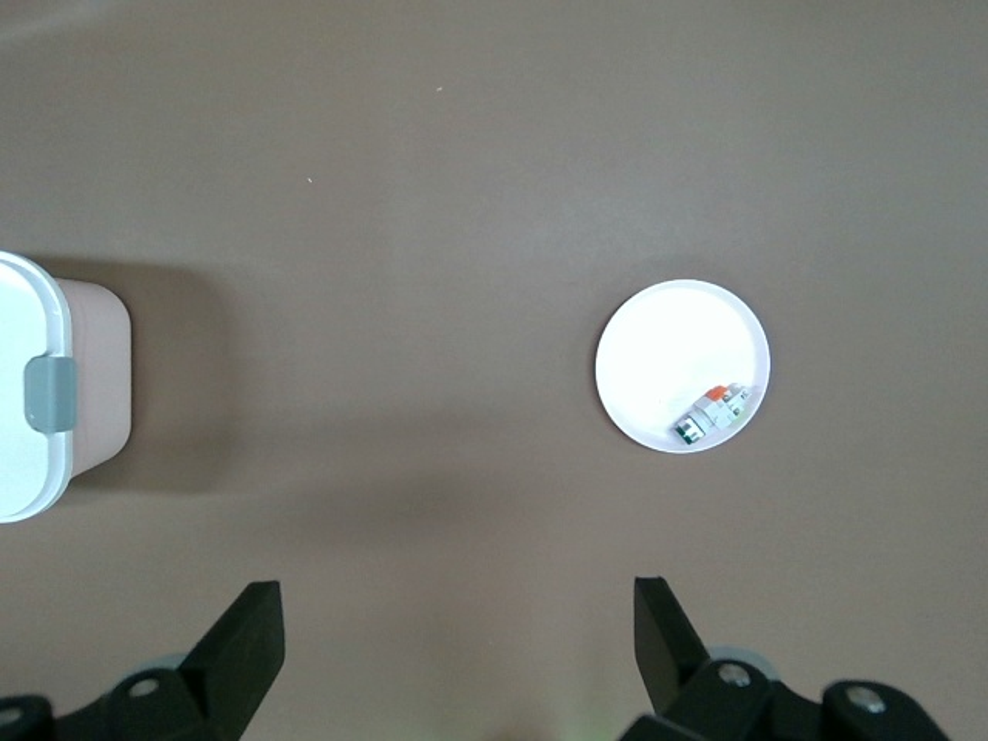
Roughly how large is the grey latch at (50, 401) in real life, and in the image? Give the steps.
True size ≈ 6.6 cm
Edge pixels: (50, 355), (50, 433)
Size in pixels = 433 − 355 = 78 px
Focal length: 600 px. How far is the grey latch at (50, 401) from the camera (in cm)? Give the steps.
Distance from the camera = focal length × true size / size in pixels = 600 × 6.6 / 78 = 50.8 cm
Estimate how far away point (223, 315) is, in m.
0.65
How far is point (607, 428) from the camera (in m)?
0.66
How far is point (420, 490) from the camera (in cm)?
67.0
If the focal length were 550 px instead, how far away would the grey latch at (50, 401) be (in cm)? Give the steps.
Distance from the camera = focal length × true size / size in pixels = 550 × 6.6 / 78 = 46.5 cm
